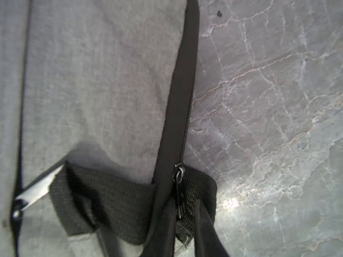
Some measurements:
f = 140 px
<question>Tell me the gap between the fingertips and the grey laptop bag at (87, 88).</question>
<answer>8.7 cm</answer>
